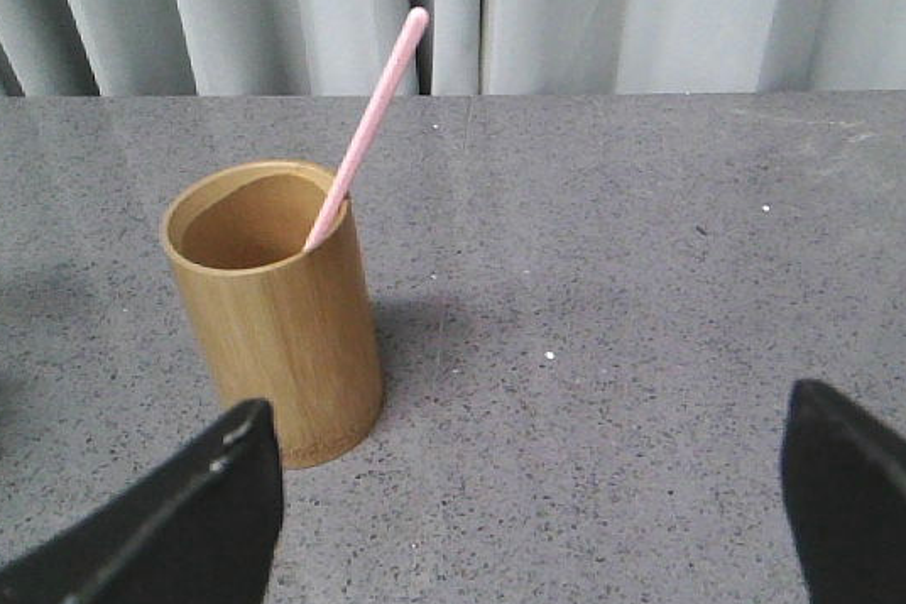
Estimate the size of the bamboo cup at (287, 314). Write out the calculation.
Real span ≈ 14.8 cm
Edges: (235, 166), (337, 455)
Apparent span = √((337 - 235)² + (455 - 166)²) = 306 px
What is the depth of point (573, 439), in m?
0.423
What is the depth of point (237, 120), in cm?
67.8
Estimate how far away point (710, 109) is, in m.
0.689
